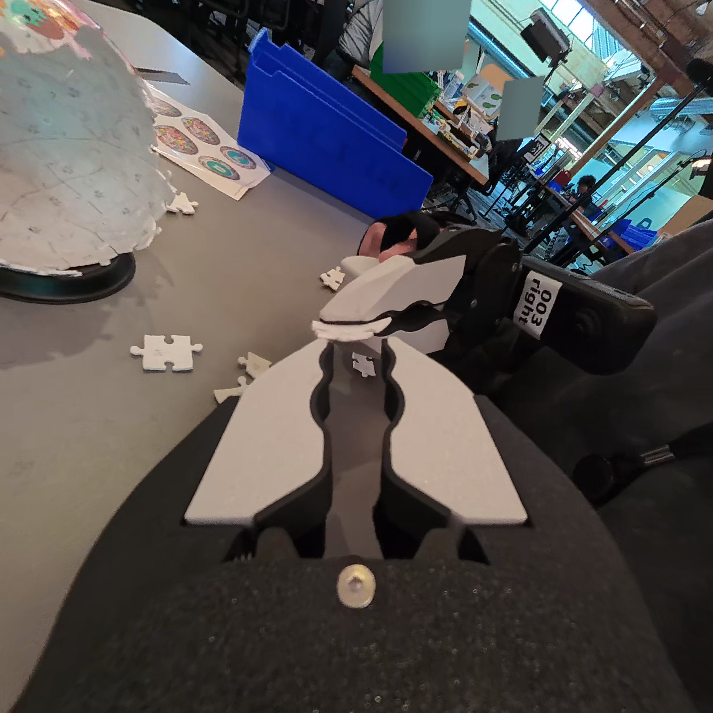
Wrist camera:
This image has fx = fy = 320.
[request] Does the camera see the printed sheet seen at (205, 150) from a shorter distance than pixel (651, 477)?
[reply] no
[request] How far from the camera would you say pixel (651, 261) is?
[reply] about 30.2 centimetres
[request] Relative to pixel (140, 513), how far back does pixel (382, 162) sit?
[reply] about 40.8 centimetres
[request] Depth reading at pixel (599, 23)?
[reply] about 478.6 centimetres
